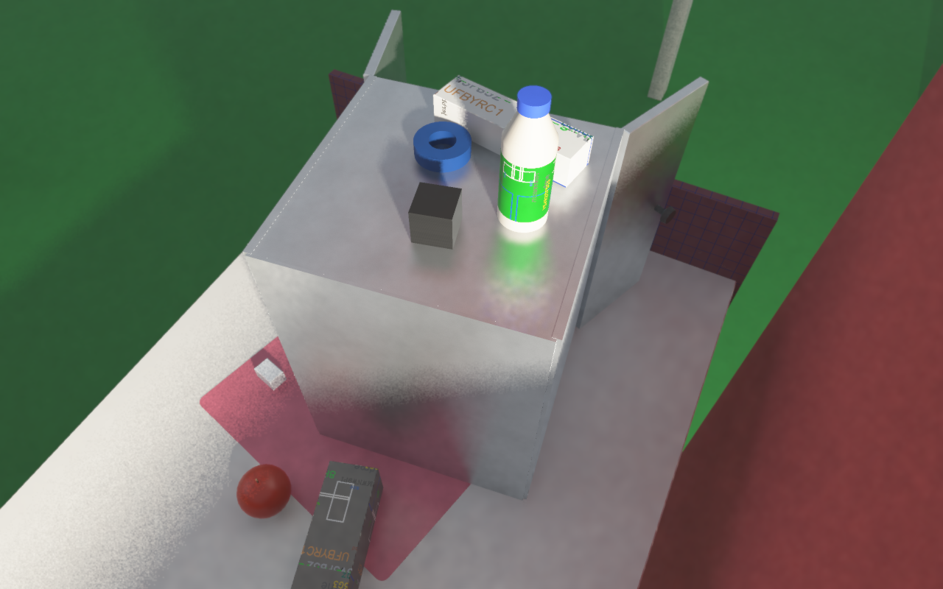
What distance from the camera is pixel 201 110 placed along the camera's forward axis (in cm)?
280.6

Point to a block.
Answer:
(270, 374)

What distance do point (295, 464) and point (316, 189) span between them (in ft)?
1.497

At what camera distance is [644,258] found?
1112 millimetres

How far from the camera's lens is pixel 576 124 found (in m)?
0.781

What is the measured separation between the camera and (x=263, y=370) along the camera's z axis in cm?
102.8

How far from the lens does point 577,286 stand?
2.075 ft

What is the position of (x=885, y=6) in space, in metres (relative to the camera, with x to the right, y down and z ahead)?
(2.159, -1.502, 3.370)

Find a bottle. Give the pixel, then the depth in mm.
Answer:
[527, 163], 599 mm

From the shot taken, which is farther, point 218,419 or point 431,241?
point 218,419

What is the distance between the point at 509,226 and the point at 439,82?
96.19 inches

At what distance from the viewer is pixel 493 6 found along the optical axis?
3334mm

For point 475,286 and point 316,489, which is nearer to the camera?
point 475,286

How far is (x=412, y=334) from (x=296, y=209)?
0.185 m

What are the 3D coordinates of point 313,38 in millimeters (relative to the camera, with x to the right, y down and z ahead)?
(-770, -1247, 3144)

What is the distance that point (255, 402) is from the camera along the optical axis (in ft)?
3.357

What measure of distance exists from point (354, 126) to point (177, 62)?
8.859 feet

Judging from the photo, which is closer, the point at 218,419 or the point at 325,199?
the point at 325,199

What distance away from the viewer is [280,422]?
1.002m
